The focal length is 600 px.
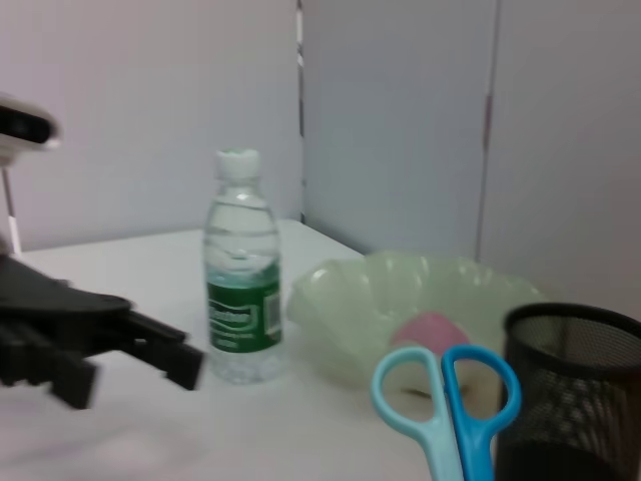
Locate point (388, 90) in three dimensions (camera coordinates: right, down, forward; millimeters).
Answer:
(71, -176, 707)

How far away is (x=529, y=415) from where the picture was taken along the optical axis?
1.086 feet

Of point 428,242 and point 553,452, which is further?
point 428,242

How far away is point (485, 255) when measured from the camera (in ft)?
1.97

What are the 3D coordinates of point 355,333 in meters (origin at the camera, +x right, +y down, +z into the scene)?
(0.025, 0.082, 0.549)

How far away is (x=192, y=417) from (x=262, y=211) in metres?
0.16

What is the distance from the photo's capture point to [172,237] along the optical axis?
843 mm

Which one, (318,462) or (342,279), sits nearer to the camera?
(318,462)

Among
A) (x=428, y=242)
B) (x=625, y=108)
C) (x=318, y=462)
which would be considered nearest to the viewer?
(x=318, y=462)

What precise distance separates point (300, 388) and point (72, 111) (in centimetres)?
51.1

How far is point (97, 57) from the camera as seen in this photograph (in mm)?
772

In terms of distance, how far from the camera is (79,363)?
281 millimetres

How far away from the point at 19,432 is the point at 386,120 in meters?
0.50

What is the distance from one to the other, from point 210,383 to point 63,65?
49.1 cm

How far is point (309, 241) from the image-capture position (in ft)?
2.77

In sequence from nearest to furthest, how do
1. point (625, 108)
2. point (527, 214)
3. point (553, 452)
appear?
1. point (553, 452)
2. point (625, 108)
3. point (527, 214)

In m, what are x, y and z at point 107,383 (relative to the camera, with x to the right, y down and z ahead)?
(-0.170, 0.110, 0.475)

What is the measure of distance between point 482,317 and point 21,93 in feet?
1.97

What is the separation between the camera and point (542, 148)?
518mm

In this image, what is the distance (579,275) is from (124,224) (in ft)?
1.96

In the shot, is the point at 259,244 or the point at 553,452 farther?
the point at 259,244

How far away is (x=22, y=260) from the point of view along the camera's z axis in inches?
29.23

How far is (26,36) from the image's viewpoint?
73.0 cm
